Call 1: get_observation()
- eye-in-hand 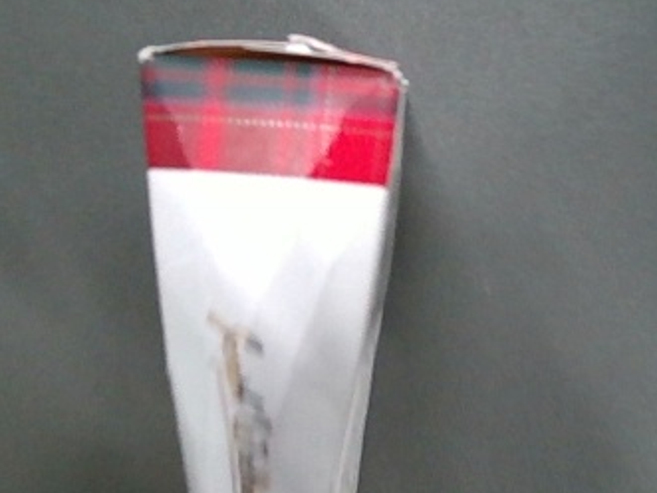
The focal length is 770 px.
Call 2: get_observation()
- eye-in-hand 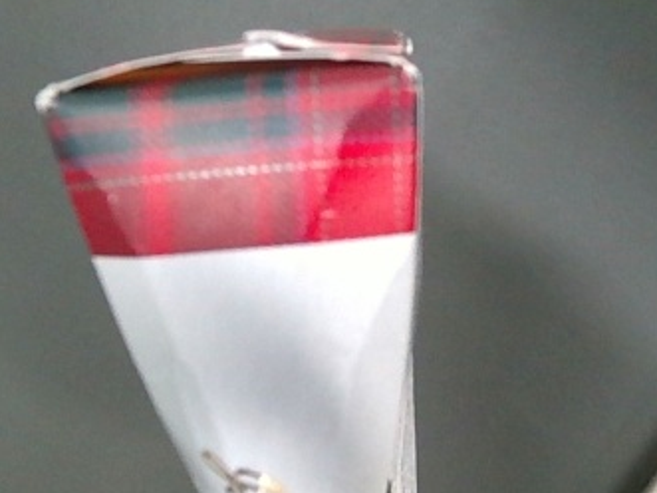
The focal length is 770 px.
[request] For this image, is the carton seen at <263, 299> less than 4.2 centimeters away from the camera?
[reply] No.
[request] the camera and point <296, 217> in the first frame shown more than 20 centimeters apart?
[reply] No.
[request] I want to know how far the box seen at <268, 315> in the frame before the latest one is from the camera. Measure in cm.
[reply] Close to 12.0 centimeters.
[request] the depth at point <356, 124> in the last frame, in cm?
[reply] Depth: 8.3 centimeters.
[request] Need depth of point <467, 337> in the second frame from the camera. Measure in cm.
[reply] Somewhere near 38.2 centimeters.
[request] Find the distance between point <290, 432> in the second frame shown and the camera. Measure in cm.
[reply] Point <290, 432> in the second frame shown sits about 8.9 centimeters away.
